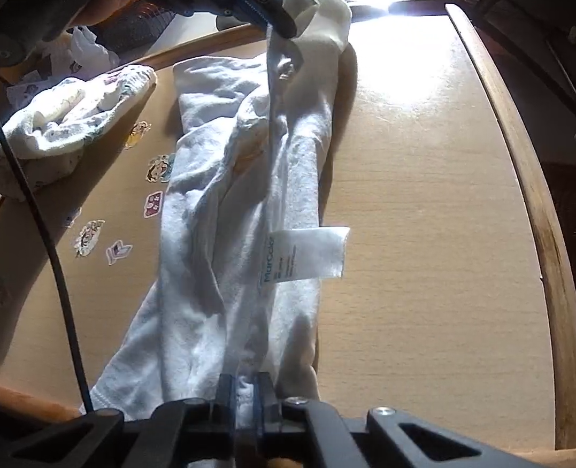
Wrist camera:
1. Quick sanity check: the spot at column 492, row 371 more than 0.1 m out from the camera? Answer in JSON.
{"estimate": true}
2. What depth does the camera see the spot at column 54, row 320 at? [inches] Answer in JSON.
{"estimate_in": 9.1}
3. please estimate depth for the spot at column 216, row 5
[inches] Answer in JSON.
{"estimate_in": 9.0}
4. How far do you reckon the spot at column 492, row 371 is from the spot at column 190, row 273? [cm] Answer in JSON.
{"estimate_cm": 15.0}
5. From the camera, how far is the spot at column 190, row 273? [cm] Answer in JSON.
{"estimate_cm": 19.6}
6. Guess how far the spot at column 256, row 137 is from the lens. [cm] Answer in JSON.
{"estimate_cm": 23.9}
